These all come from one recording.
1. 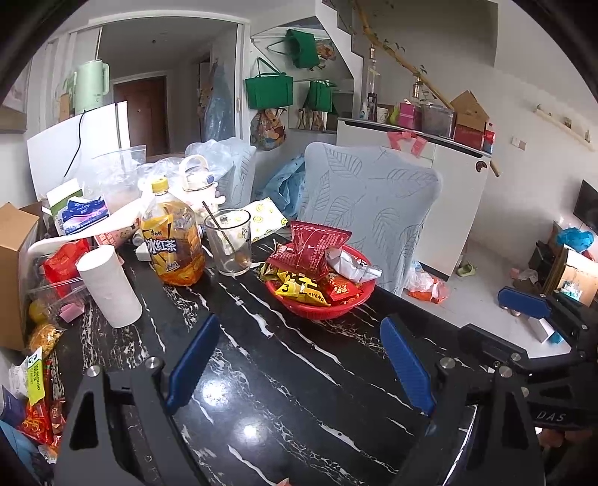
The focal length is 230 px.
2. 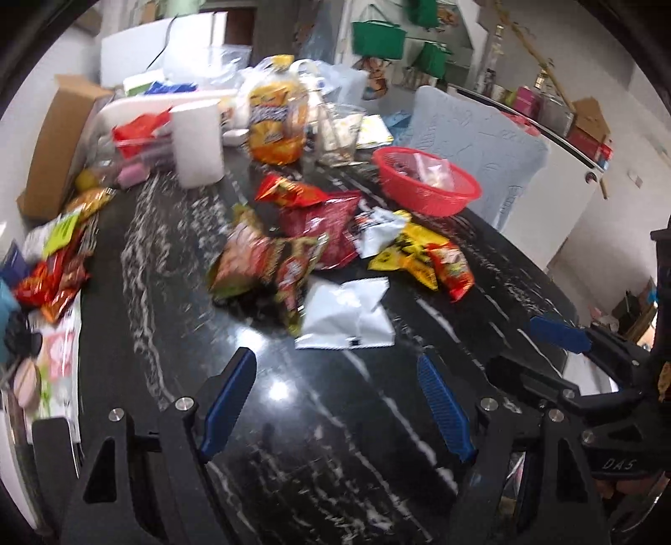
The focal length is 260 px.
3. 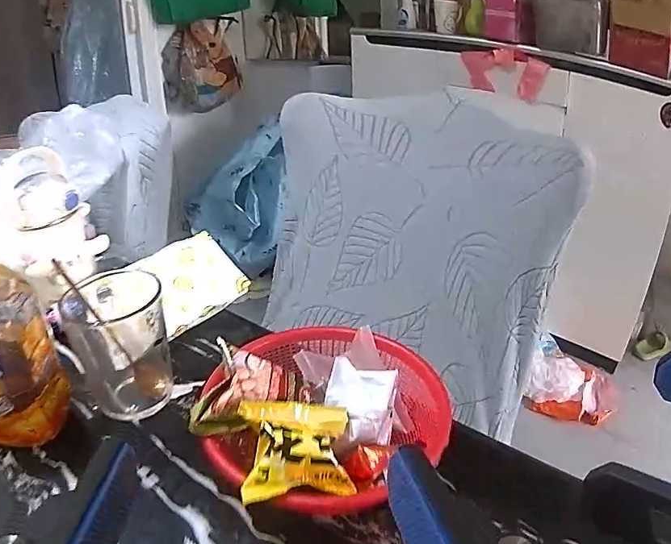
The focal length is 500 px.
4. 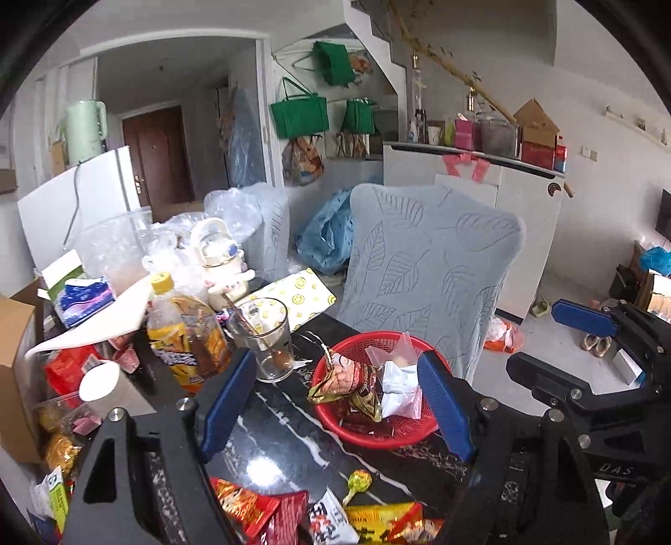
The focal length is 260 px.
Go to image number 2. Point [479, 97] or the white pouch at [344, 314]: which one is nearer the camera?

the white pouch at [344, 314]

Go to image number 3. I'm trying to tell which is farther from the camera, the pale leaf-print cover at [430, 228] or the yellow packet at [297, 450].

the pale leaf-print cover

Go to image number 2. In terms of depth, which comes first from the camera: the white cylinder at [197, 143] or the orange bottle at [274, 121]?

the white cylinder

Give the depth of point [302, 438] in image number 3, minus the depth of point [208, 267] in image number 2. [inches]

1.7in

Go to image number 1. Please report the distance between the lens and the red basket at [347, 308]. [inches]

roughly 11.7in

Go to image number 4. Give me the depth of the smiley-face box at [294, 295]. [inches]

roughly 18.8in

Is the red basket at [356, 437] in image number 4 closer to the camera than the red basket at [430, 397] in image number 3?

yes

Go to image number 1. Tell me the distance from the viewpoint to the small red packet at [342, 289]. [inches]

roughly 12.4in

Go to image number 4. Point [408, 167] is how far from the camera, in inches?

roughly 58.0in

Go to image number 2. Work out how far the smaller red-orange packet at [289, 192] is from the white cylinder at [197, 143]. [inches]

roughly 7.4in

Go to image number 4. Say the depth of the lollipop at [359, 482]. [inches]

roughly 8.5in

